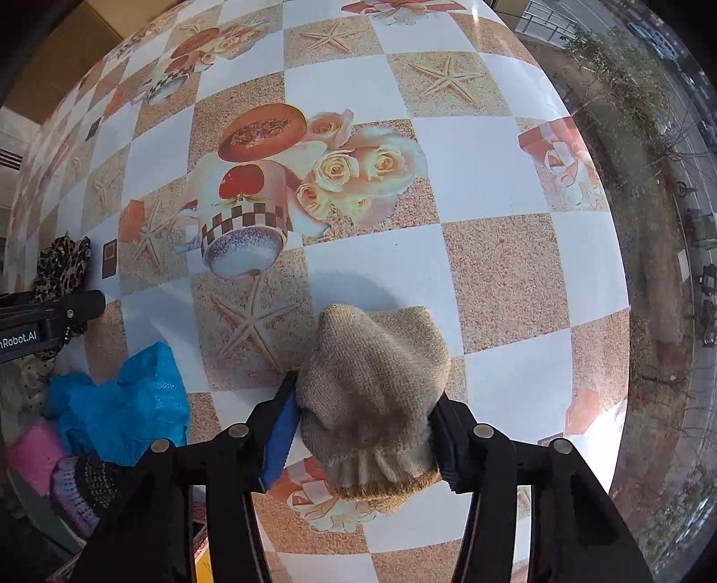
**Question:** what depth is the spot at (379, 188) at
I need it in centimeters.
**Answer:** The camera is 12.4 centimeters from the spot at (379, 188).

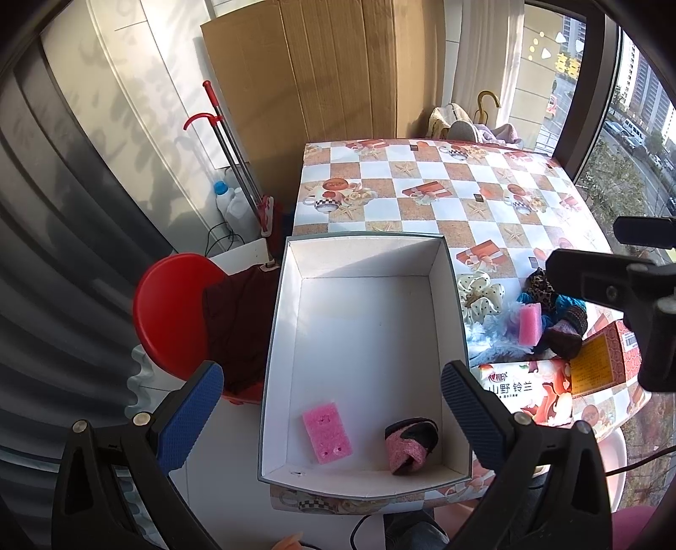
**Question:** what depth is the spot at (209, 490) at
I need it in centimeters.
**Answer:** The camera is 68.4 centimeters from the spot at (209, 490).

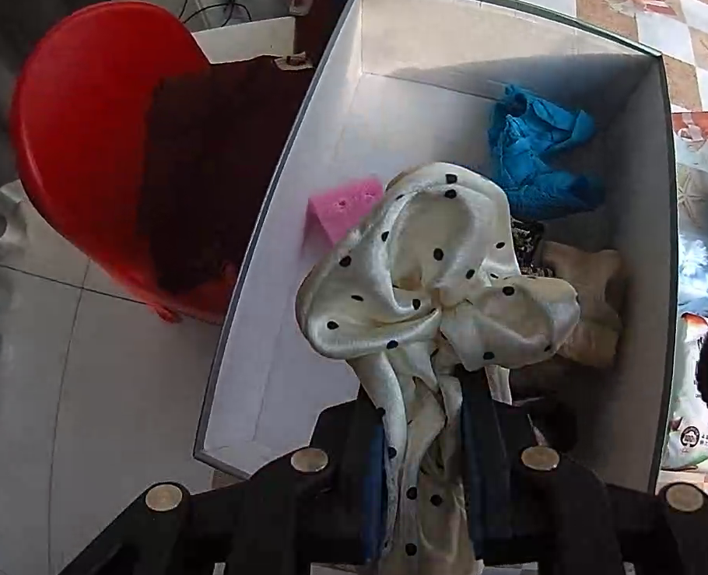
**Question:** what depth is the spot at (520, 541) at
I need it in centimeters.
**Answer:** The camera is 6.6 centimeters from the spot at (520, 541).

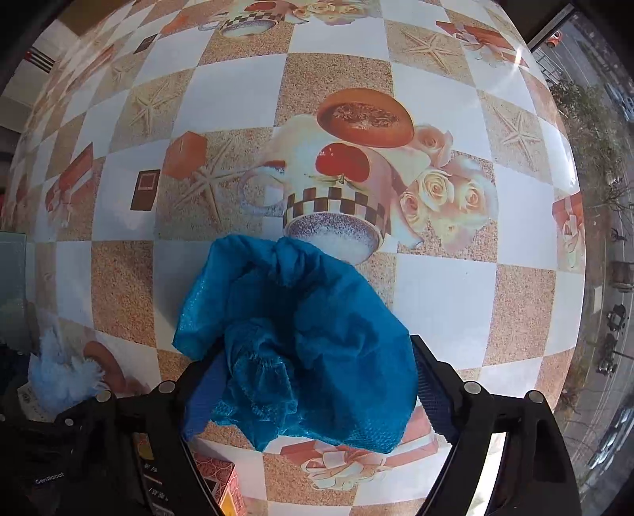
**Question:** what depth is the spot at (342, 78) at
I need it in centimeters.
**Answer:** The camera is 11.0 centimeters from the spot at (342, 78).

